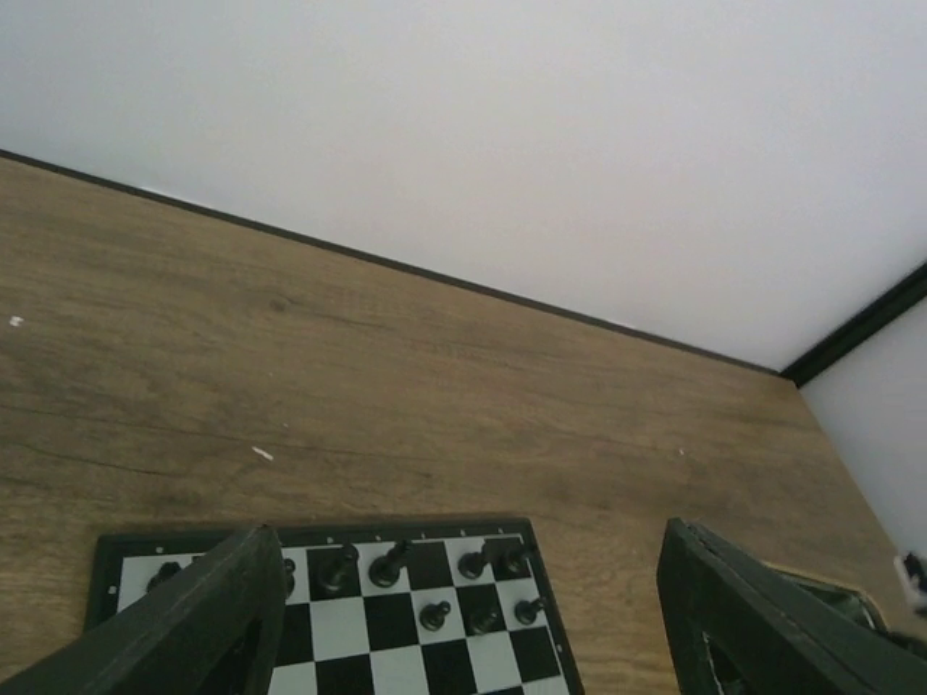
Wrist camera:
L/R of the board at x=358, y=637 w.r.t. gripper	left
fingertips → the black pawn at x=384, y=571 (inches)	10.9
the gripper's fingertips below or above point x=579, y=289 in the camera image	below
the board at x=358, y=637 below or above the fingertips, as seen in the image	below
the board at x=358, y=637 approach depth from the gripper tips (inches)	6.0
